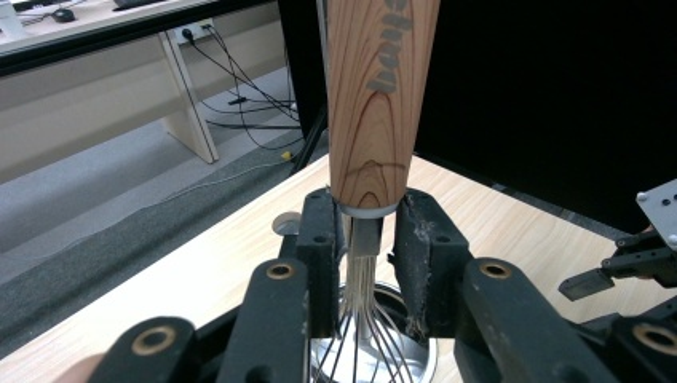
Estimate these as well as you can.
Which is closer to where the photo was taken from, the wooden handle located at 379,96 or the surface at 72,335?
It's the wooden handle located at 379,96.
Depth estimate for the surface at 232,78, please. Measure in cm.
154.3cm.
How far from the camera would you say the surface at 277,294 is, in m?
Around 0.065m.
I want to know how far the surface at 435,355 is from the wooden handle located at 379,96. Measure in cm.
About 34.1cm.
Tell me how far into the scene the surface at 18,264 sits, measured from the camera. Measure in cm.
About 125.4cm.
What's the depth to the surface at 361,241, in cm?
Depth: 9.6cm.
